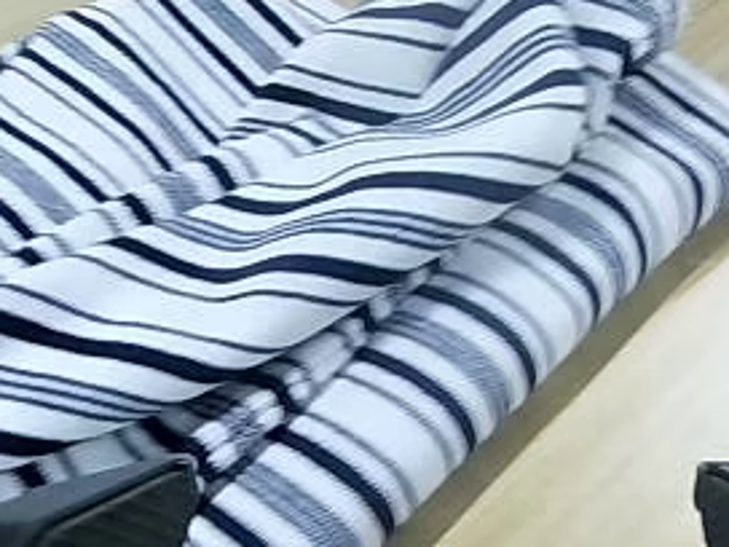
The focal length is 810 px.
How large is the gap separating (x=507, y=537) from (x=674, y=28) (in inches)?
5.24

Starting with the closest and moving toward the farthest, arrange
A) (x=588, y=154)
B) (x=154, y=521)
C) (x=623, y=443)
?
(x=154, y=521) → (x=623, y=443) → (x=588, y=154)

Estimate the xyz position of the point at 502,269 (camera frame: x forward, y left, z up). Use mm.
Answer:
(165, -28, 1)

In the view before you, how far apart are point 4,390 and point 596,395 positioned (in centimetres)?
10.3

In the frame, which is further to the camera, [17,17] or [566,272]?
[17,17]

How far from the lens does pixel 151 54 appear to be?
225mm

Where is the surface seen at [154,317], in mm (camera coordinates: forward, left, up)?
(149, 36, -8)

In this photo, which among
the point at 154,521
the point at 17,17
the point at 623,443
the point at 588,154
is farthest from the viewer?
the point at 17,17

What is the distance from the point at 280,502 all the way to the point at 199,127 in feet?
0.36

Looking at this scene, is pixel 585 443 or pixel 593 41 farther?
pixel 593 41

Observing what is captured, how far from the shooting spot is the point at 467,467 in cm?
13.9

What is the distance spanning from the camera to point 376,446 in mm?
139

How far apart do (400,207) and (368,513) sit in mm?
57

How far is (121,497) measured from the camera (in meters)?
0.09

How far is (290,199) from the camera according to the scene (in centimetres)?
16.7

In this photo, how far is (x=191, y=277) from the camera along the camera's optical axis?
15.6cm

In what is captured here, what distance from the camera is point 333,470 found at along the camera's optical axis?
0.14 meters

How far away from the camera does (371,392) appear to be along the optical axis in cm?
14.8

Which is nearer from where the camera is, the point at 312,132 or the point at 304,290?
the point at 304,290

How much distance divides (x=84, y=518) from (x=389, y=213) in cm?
8.9

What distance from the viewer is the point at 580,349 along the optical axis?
6.21 inches

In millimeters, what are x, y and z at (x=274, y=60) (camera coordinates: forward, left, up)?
(229, 22, 53)

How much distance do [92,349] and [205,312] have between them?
0.77 inches
